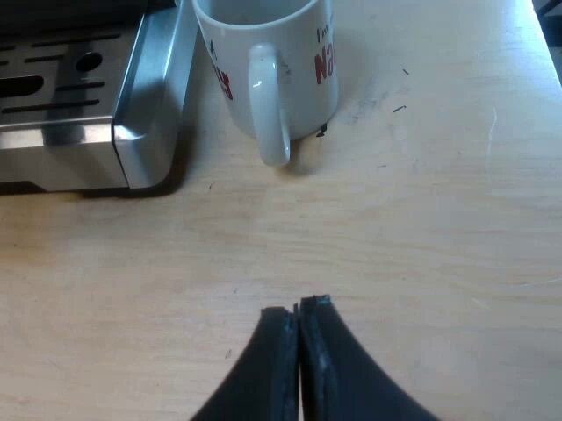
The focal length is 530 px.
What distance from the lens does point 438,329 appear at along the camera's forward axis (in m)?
0.287

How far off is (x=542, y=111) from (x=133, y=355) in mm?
300

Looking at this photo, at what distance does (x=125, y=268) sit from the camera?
1.102 feet

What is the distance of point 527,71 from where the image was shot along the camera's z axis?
1.247ft

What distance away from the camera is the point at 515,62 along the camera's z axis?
0.386 metres

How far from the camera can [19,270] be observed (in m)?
0.346

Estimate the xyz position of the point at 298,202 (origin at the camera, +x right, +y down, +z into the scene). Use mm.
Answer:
(6, -12, 346)

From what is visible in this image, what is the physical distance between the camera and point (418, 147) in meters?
0.356

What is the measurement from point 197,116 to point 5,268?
0.166 m

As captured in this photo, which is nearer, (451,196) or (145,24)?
(451,196)

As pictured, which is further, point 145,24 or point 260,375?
point 145,24

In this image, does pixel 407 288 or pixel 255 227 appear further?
pixel 255 227

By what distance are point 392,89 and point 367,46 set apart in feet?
0.167

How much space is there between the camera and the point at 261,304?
30.9 centimetres

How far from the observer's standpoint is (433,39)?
411mm

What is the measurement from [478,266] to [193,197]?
18.4cm

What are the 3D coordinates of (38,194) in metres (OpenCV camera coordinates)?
(-0.176, -0.018, 0.380)
